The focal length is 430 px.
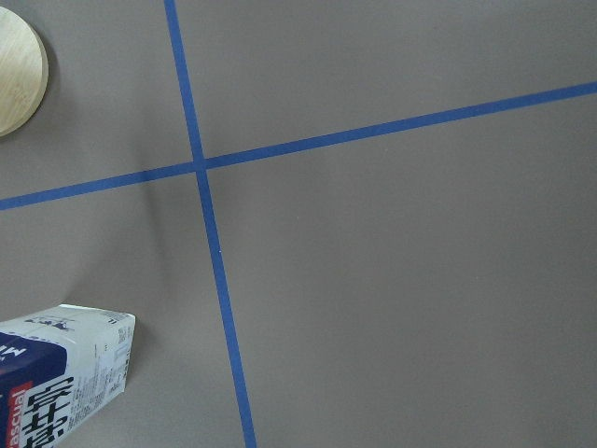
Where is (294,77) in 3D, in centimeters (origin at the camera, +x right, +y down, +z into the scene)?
(-0.4, -13.8, 40.0)

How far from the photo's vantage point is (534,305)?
0.390 metres

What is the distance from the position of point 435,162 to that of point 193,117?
8.89 inches

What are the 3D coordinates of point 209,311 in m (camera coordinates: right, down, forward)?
(-0.082, 0.078, 0.400)

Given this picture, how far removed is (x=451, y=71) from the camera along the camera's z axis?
1.296 ft

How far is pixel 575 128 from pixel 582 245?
10.6 centimetres

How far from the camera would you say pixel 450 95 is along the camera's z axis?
0.395 m

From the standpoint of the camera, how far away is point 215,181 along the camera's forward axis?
401mm

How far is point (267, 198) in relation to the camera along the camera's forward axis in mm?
399

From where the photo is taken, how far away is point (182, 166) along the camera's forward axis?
402 millimetres

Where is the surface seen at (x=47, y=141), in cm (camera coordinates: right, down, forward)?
(-23.7, -8.0, 40.7)

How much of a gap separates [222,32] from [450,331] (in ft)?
1.132

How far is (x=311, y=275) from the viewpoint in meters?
0.397

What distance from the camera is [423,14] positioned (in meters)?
0.397

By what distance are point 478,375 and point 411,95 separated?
26.1cm

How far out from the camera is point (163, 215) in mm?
402

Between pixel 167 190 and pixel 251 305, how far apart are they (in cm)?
13.2

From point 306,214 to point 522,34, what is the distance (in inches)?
10.09
